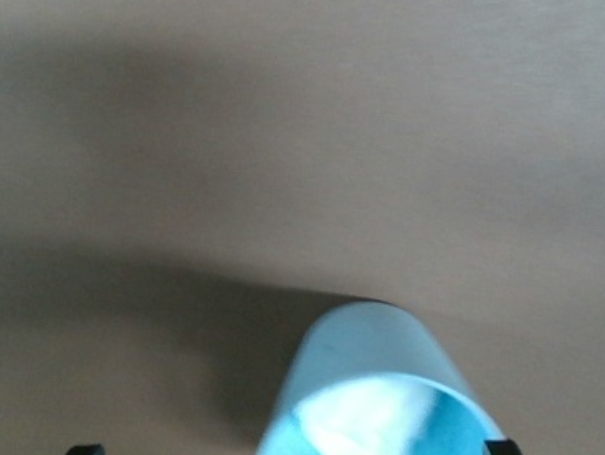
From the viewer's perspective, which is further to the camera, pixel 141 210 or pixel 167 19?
pixel 141 210

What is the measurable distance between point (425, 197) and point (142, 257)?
11.6 cm

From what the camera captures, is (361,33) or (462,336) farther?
(462,336)

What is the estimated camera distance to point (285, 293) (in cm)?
26.3

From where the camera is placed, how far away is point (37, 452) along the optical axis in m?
0.289

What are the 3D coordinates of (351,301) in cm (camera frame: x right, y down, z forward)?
(2.0, 3.0, 26.3)

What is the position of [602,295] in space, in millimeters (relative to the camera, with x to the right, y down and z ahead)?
(123, 28, 256)

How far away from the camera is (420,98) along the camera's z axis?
9.43 inches

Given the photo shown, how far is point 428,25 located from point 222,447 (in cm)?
19.6

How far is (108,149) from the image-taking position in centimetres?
25.1

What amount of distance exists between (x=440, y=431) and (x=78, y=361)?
0.500 feet

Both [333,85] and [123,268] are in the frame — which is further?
[123,268]

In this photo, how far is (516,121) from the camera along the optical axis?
0.240 m

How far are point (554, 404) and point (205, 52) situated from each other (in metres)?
0.205

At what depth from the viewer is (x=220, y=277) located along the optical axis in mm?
262

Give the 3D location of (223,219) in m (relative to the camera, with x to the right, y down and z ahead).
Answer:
(-0.031, -0.003, 0.256)

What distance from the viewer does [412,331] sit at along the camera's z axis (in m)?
0.239

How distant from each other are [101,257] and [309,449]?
11.2 cm

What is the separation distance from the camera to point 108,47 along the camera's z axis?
0.241 meters

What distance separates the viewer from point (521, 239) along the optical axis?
0.826ft

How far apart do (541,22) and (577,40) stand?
1.6 centimetres
